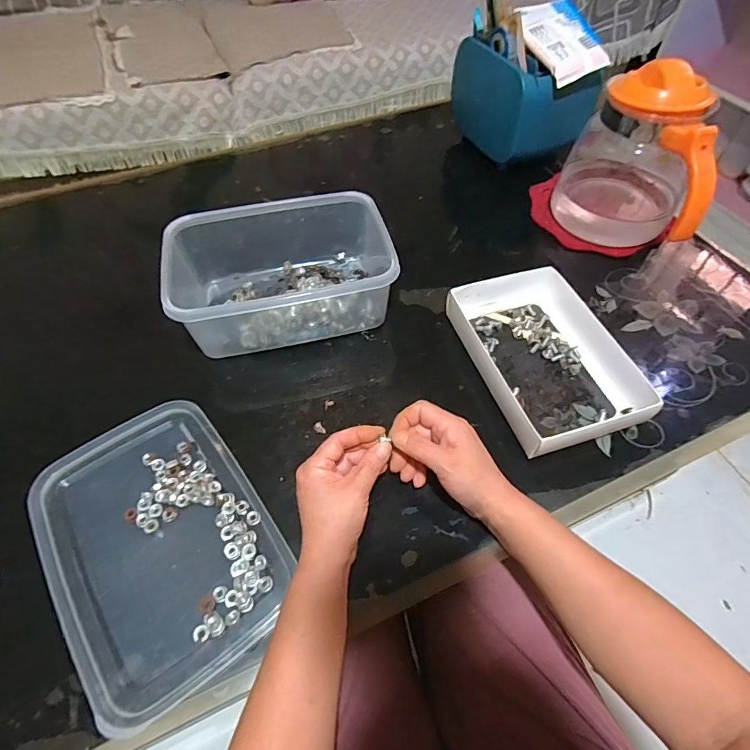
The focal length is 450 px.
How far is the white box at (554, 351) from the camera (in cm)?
49.1
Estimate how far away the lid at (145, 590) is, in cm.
38.8
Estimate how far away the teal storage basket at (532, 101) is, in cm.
69.7
